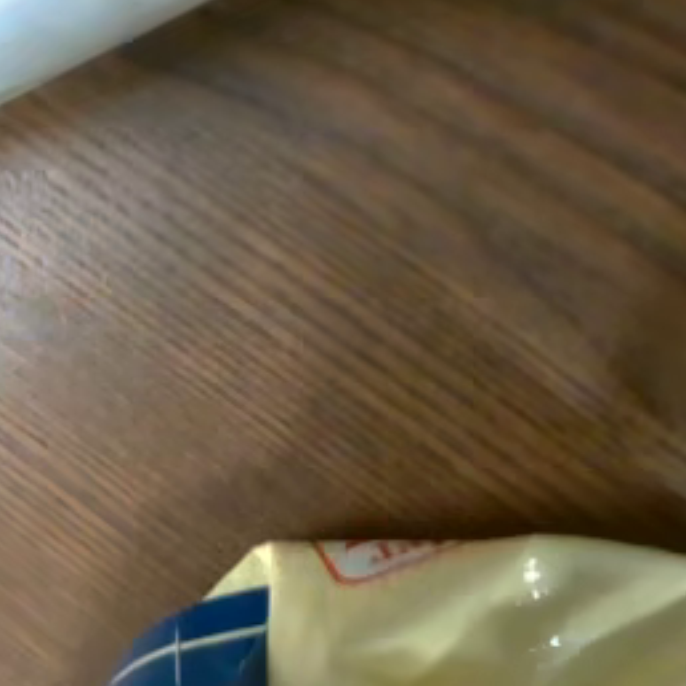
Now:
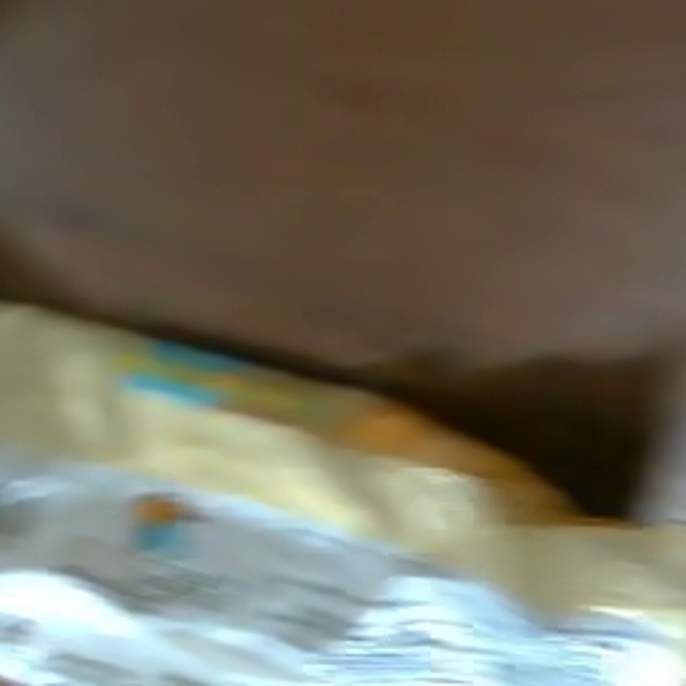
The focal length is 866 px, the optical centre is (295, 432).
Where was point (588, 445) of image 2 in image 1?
out of view
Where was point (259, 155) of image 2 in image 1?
out of view
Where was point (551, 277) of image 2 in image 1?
out of view
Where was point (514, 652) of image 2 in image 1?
out of view
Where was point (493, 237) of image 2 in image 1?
out of view
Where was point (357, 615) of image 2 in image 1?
out of view
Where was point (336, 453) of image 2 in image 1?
out of view
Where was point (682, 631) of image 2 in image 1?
out of view
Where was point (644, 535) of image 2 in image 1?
out of view
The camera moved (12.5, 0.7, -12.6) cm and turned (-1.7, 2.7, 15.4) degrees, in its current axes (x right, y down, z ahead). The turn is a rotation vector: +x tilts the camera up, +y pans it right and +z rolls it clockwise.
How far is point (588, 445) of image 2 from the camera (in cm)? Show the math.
Match in image 1: out of view, so can't triangulate
Depth by eye ≈ 19.7 cm
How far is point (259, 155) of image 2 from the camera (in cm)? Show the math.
Match in image 1: out of view, so can't triangulate
Depth by eye ≈ 18.0 cm
